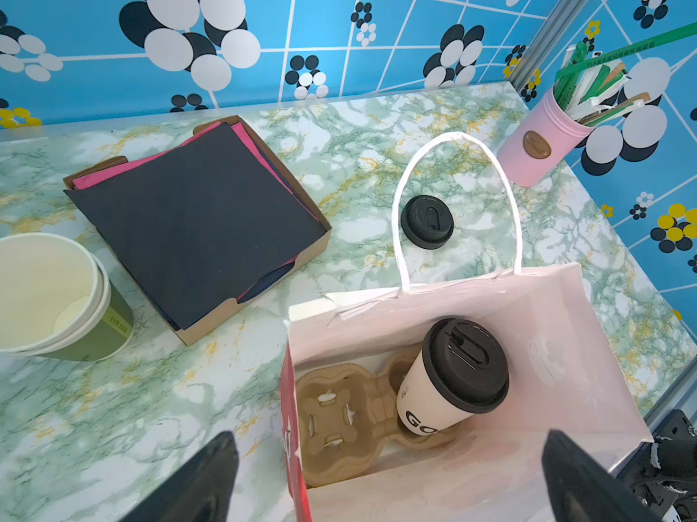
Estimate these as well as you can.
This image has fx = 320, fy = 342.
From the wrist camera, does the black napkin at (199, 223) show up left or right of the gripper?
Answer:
Left.
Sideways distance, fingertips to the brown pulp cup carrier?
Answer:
Left: 5.4 centimeters.
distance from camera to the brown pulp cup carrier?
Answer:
33.2 centimeters.
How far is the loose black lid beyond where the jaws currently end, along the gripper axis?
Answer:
40.3 centimeters.
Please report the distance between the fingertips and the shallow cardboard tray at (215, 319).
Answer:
33.1 centimeters.
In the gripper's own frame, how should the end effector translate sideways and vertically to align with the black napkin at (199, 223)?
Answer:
Left: 21.8 centimeters, down: 3.8 centimeters.
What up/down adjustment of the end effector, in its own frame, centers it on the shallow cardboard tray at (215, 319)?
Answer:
Down: 12.6 centimeters.
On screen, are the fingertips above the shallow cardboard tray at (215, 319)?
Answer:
No.
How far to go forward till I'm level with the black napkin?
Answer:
29.7 centimeters.
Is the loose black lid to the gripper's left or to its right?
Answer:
Right.
